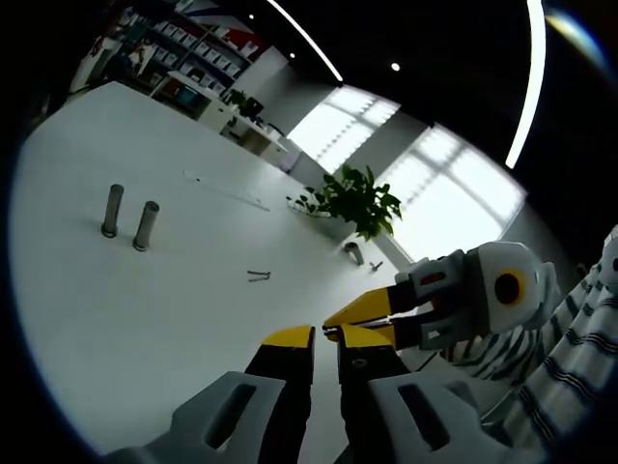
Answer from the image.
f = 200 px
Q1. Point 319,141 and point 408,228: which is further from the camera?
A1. point 319,141

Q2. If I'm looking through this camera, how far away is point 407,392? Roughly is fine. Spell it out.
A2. five centimetres

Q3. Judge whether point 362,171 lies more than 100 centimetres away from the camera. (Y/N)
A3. Y

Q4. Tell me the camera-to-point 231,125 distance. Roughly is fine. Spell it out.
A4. three hundred fifty-seven centimetres

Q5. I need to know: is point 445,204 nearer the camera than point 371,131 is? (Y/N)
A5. Y

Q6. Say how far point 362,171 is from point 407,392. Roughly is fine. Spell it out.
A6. three hundred four centimetres

